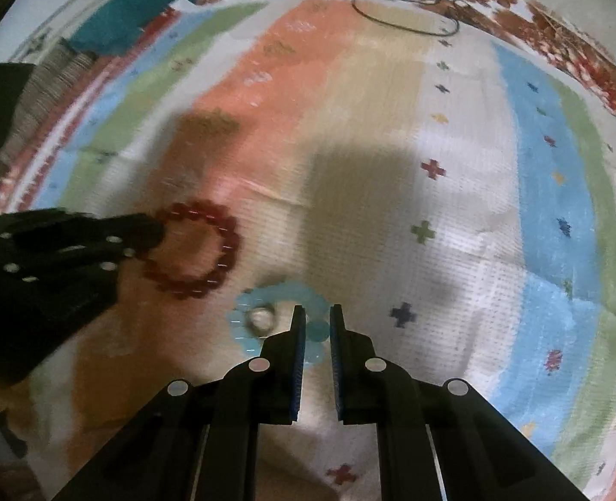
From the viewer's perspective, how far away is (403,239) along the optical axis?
6.51 inches

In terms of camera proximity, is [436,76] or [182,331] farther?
[436,76]

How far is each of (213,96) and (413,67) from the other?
215 mm

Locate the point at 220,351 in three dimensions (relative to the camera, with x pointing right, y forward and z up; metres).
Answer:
(-0.057, 0.155, -0.065)

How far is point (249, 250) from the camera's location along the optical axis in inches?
6.89

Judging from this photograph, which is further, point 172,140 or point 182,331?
point 172,140

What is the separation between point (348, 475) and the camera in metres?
0.123

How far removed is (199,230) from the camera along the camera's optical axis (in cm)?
18.3

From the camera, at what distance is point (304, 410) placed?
0.141 metres

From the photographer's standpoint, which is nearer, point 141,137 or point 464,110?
point 464,110

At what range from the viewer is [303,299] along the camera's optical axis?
159mm

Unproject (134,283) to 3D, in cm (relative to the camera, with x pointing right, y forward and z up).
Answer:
(-13.4, 17.1, -2.5)

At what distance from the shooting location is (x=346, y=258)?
0.547 feet

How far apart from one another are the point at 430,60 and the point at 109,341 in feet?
1.370

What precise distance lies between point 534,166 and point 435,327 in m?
0.187

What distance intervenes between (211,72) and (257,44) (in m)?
0.072

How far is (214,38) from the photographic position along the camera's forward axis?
0.280 meters
